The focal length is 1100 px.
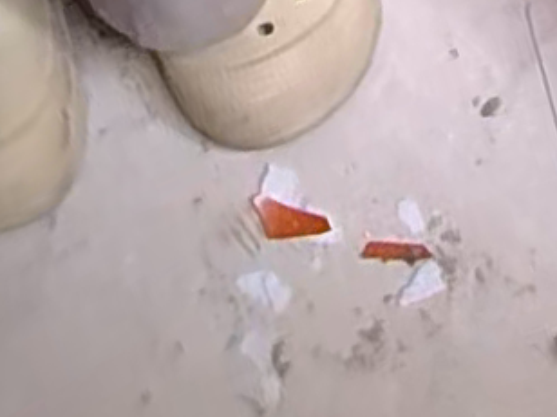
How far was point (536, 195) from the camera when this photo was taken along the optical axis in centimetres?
46.5

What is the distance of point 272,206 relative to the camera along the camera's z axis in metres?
0.476

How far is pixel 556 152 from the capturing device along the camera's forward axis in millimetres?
470

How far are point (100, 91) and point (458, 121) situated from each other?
0.162m

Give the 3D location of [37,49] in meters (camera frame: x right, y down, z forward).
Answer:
(-0.100, -0.067, 0.467)

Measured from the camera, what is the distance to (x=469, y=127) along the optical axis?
1.572 feet

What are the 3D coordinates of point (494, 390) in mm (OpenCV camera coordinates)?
(88, 74, 444)

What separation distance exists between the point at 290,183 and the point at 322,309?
0.058 metres

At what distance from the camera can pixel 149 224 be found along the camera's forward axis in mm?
483

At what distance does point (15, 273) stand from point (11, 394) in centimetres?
5.2

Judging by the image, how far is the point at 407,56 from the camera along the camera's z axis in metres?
0.494

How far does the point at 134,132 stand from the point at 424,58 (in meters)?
0.135

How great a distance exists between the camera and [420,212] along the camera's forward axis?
469 millimetres

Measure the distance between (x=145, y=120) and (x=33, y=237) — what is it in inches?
2.78

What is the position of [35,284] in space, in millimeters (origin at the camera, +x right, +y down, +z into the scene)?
(-104, 32, 486)

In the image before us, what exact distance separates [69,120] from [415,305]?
0.167 metres

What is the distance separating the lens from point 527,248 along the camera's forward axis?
45.9cm

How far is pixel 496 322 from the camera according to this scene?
45.1 centimetres
